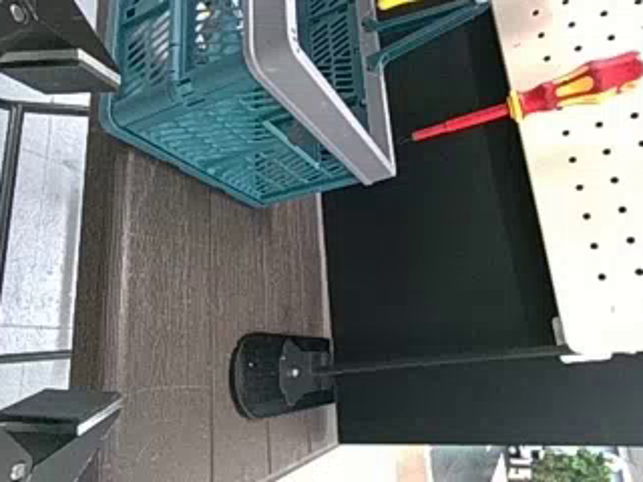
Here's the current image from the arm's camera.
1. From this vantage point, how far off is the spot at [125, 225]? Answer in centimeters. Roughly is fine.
30 cm
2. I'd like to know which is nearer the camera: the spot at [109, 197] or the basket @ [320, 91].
the basket @ [320, 91]
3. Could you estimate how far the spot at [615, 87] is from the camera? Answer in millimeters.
349 mm
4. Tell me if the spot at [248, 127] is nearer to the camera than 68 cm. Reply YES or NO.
YES
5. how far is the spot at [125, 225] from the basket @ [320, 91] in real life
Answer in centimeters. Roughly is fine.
17 cm
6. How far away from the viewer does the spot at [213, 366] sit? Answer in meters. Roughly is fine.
0.36 m
